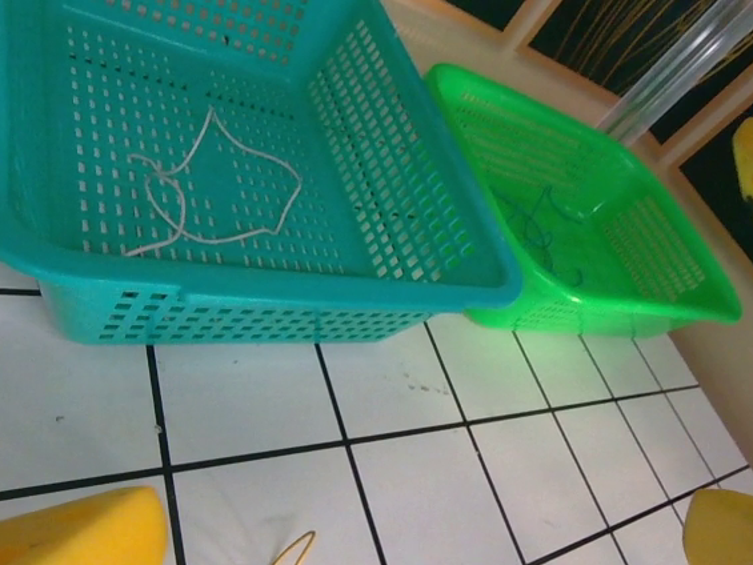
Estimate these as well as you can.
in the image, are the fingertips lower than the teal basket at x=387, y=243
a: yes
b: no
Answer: a
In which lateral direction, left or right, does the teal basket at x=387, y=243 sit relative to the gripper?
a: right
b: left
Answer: b
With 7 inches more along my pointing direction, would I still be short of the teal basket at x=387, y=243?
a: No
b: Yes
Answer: b
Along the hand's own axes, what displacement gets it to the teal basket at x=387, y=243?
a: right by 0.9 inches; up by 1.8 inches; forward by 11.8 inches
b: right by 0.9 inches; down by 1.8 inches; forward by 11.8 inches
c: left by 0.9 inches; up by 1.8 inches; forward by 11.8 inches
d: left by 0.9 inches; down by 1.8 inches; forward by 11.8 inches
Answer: d
